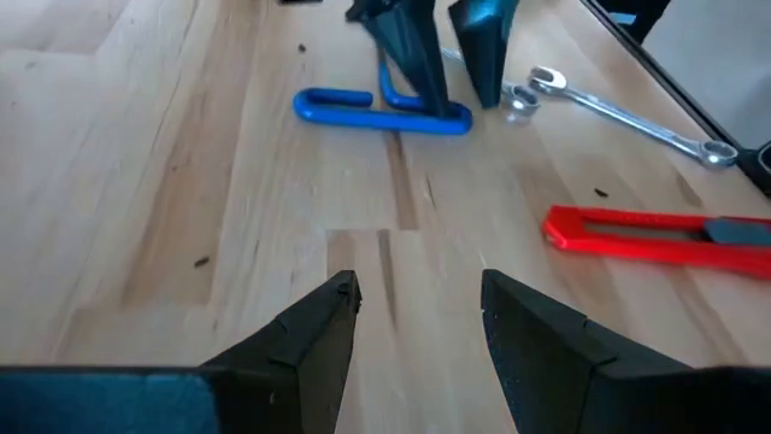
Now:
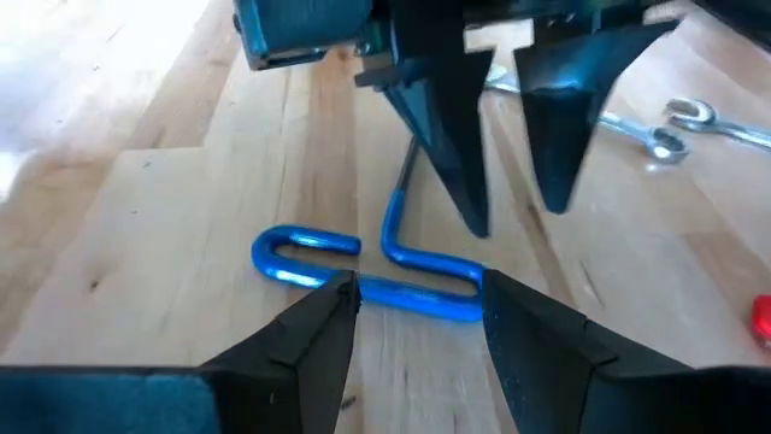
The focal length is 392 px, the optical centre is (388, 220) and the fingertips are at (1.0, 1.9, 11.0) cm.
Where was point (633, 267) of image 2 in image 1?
[468, 183]
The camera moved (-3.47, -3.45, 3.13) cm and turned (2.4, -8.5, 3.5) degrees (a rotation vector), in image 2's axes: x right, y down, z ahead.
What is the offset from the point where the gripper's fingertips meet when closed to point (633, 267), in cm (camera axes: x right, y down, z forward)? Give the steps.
Same point in image 1: (468, 183)
Lens distortion: small
With the camera's turn undone = (468, 183) rotated by (-2.4, 8.5, -3.5) degrees = (528, 191)
Parallax in x = 528 - 633 = -105 px
Pixels from centre = 528 - 388 = 140 px
Depth = (focal length * move right - pixels from centre * move ahead) / parallax = (392 * (-3.47) - 140 * 3.13) / (-105) = (-1360.24 - 438.2) / (-105) = -1798.44 / (-105) = 17.1 cm
Right of the camera = (x - centre x) * depth / focal length = (633 - 388) * 17.1 / 392 = 10.7 cm
Down from the camera = (y - centre y) * depth / focal length = (267 - 220) * 17.1 / 392 = 2.1 cm
From the fingertips = (right, down, depth) - fingertips = (10.7, 2.1, 17.1) - (1.0, 1.9, 11.0) = (9.7, 0.2, 6.1) cm
Would closing now pinch that exact spot? no
